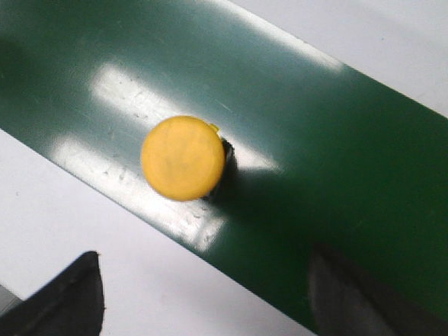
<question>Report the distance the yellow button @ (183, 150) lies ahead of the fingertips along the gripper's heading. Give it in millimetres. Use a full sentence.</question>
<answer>Ignoring sideways offset, the yellow button @ (183, 150) is ahead of the fingertips along the gripper's axis by 51 mm.</answer>
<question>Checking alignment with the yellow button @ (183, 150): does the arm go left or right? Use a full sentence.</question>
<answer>With the gripper as reference, the yellow button @ (183, 150) sits to the left.</answer>
